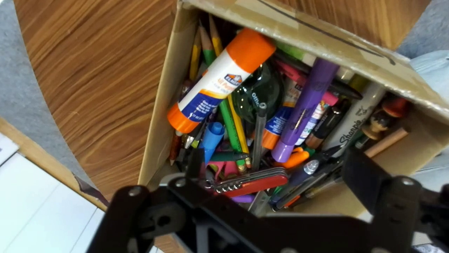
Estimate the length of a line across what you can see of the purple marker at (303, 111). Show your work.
Real size ≈ 1.6 cm
Opposite edges: (294, 107), (311, 115)
Apparent size = √((311 - 294)² + (115 - 107)²) = 19 px
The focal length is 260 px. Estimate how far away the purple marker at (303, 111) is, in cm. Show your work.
Distance = focal length · real size / apparent size = 260 · 1.6 / 19 = 21.9 cm
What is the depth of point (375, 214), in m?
0.088
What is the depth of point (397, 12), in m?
0.224
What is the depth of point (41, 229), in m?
1.794
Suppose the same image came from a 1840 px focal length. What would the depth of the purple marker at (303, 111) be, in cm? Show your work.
Distance = focal length · real size / apparent size = 1840 · 1.6 / 19 = 154.9 cm
